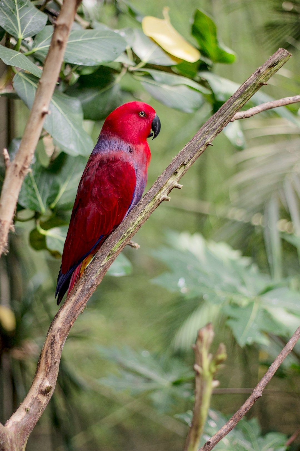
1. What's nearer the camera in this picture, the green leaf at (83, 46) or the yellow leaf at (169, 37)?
The green leaf
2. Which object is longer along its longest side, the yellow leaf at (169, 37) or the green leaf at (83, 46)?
The green leaf
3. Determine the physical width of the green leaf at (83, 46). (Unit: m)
About 0.057m
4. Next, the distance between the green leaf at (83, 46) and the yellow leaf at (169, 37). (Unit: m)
About 0.204m
